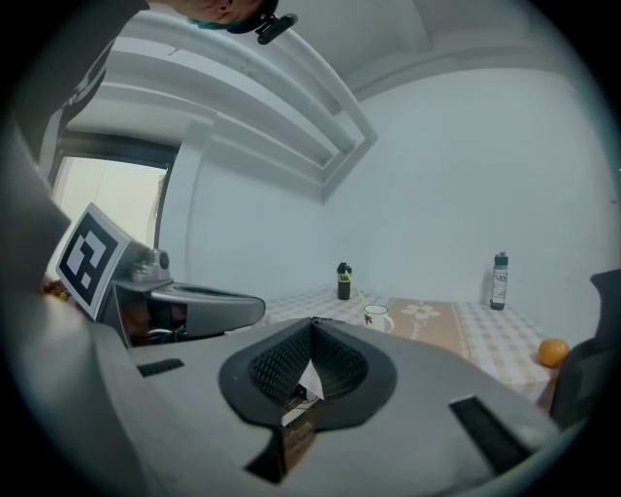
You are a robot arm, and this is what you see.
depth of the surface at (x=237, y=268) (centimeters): 69
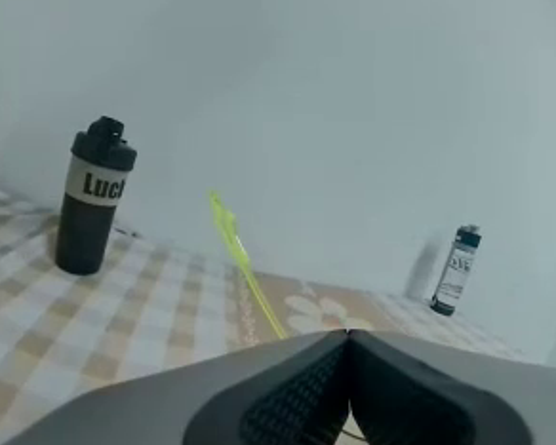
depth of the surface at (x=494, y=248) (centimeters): 84
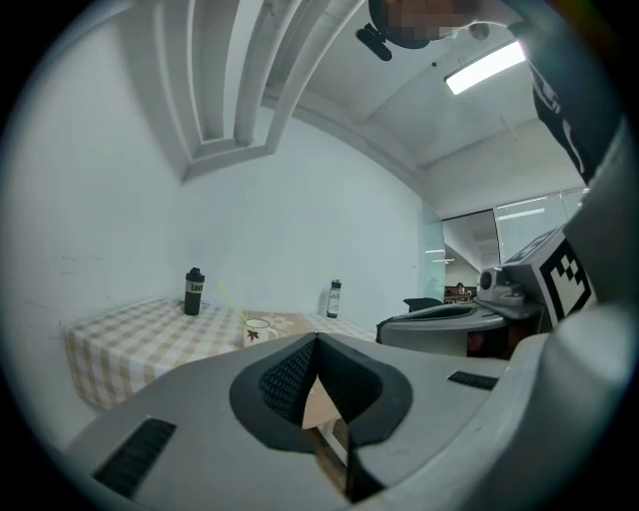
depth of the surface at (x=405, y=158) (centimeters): 220
